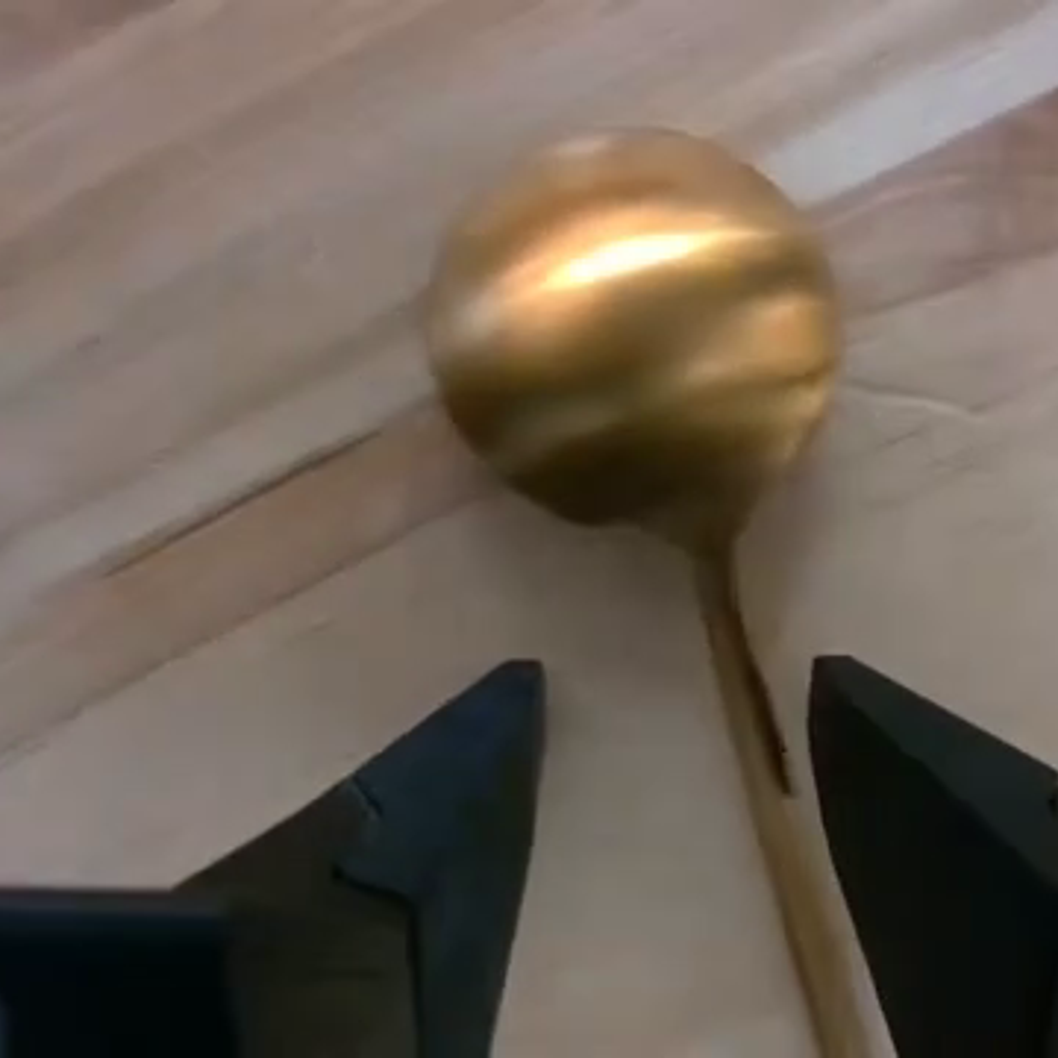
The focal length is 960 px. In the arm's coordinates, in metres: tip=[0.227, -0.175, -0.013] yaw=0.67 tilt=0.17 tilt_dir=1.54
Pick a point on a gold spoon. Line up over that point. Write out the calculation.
Gold spoon: at (636, 339)
Where the gripper would land: (688, 703)
Error right in the image ~ -0.009 m
Error up in the image ~ 0.042 m
Image right, in the arm's axes = (cos(yaw), sin(yaw)) = (cos(0.67), sin(0.67)) = (0.784, 0.621)
Image up, in the arm's axes = (-sin(yaw), cos(yaw)) = (-0.621, 0.784)
Move = error right * image right + error up * image up = -0.009 * (0.784, 0.621) + 0.042 * (-0.621, 0.784) = (-0.033, 0.027) m
New position = tip + move = (0.227, -0.175) + (-0.033, 0.027) = (0.194, -0.148) m
Length of the move = sqrt((-0.033)**2 + 0.027**2) = 0.043 m
Lined up before moving (within 0.02 m)? 0.043 >= 0.02, so no
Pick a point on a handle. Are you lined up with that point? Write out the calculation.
Handle: at (818, 959)
Where the gripper would land: (688, 703)
Error right in the image ~ 0.017 m
Error up in the image ~ -0.034 m
Image right, in the arm's axes = (cos(yaw), sin(yaw)) = (cos(0.67), sin(0.67)) = (0.784, 0.621)
Image up, in the arm's axes = (-sin(yaw), cos(yaw)) = (-0.621, 0.784)
Move = error right * image right + error up * image up = 0.017 * (0.784, 0.621) + (-0.034) * (-0.621, 0.784) = (0.034, -0.016) m
New position = tip + move = (0.227, -0.175) + (0.034, -0.016) = (0.261, -0.191) m
Length of the move = sqrt(0.034**2 + (-0.016)**2) = 0.038 m
Lined up (within 0.02 m)? 0.038 >= 0.02, so no
